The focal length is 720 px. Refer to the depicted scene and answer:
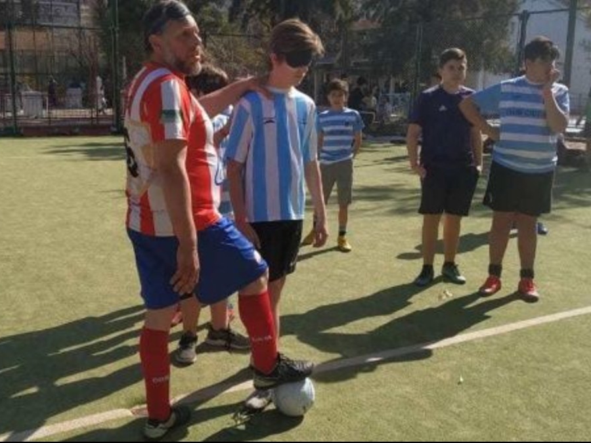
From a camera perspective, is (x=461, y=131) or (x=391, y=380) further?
(x=461, y=131)

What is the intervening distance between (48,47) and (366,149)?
47.6 feet

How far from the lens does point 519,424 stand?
3.56 m

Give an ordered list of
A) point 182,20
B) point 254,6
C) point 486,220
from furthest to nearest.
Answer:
point 254,6 → point 486,220 → point 182,20

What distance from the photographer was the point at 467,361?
4.41 metres

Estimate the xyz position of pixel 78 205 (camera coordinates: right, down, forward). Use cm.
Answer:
(-286, -22, 952)

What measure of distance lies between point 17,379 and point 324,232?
1.92 meters

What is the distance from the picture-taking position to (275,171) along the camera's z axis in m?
3.75

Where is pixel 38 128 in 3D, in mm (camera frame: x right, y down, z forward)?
(-8028, -2912, 22528)

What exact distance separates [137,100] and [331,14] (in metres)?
28.6

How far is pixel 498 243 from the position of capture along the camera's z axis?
5.92m

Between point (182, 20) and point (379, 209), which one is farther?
point (379, 209)

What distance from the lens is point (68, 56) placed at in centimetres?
2865

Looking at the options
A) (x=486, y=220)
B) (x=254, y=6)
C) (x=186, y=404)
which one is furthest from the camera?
(x=254, y=6)

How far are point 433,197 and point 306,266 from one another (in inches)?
54.2

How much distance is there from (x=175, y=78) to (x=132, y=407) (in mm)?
1761

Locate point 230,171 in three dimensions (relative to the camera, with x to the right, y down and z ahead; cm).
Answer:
(-34, -26, 378)

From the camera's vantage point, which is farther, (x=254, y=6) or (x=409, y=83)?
(x=254, y=6)

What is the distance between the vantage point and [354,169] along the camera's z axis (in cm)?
1378

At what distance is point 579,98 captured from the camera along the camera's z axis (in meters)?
34.1

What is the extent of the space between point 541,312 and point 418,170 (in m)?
1.52

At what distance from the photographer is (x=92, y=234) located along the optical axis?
778cm

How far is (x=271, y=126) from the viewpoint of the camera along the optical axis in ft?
12.1
